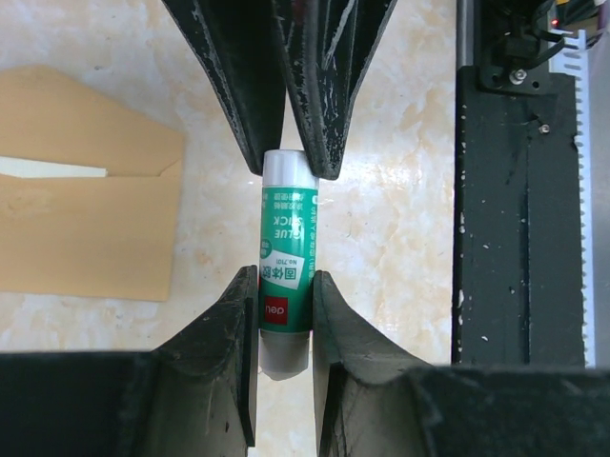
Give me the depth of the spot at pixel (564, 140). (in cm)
approx. 39 cm
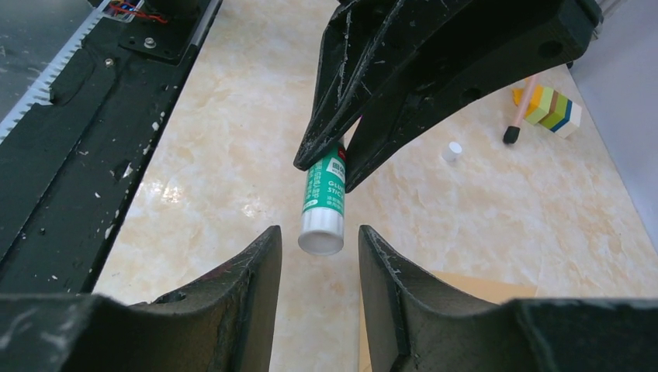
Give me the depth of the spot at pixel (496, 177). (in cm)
approx. 48 cm
